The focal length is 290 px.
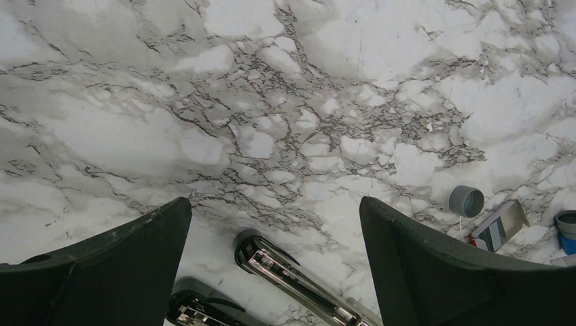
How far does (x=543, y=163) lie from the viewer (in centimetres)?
36.0

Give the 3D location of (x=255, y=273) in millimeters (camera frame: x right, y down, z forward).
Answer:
(-26, 81, 222)

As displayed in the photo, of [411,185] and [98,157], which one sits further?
[411,185]

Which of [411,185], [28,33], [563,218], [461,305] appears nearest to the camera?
[461,305]

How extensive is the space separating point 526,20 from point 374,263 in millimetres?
347

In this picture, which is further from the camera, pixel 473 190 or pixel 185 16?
pixel 473 190

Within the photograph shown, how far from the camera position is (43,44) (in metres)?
0.178

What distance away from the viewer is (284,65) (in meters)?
0.230

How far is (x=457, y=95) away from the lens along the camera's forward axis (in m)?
0.295

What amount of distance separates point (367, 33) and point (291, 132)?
108 millimetres

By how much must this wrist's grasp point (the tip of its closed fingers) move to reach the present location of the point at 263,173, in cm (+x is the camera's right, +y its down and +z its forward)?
(-1.5, -1.3, 9.0)

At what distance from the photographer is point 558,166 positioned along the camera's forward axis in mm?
370

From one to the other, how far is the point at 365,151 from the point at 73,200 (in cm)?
22.9

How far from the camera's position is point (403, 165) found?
0.938ft

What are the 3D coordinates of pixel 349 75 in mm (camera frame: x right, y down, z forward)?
(50, -78, 251)

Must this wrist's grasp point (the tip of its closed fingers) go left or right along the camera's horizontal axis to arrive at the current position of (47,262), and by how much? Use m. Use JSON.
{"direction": "left", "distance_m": 0.051}

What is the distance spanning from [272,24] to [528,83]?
0.303m

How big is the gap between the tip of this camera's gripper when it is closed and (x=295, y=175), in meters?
0.101

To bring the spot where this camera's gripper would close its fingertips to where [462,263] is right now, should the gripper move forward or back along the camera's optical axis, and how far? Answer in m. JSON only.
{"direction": "back", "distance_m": 0.083}

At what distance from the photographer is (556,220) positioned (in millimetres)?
382

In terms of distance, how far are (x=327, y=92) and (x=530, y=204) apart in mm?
313

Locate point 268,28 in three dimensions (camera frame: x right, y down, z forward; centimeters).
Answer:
(-1.7, -10.5, 22.2)

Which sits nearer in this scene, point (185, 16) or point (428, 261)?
point (428, 261)

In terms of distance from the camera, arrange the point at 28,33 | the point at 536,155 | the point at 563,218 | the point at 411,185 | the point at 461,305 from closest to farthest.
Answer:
the point at 461,305 → the point at 28,33 → the point at 411,185 → the point at 536,155 → the point at 563,218

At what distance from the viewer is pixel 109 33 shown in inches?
7.41

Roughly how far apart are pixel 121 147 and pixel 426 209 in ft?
0.937

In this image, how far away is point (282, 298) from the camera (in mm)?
264
